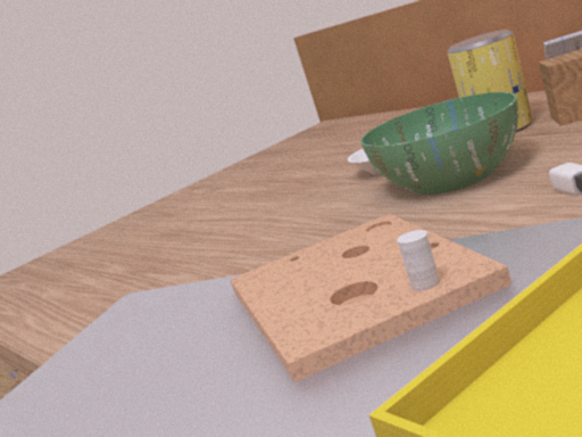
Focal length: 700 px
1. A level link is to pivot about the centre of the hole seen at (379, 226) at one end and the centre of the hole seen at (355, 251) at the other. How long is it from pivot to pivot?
Around 4.9 centimetres
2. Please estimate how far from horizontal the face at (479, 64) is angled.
Around 90 deg
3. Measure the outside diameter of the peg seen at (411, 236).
Around 1.9 centimetres
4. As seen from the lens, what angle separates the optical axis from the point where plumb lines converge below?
Around 75 deg
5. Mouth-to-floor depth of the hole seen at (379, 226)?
Around 0.3 centimetres
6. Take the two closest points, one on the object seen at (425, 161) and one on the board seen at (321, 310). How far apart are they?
Around 5.1 centimetres
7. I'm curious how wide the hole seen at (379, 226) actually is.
Around 2.3 centimetres
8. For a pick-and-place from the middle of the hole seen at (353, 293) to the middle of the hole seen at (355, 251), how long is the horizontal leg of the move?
Around 8.0 centimetres
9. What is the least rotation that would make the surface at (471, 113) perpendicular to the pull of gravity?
Around 76 deg
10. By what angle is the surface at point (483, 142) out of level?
Around 73 deg
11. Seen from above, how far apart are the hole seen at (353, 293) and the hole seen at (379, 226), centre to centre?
Around 12.7 centimetres
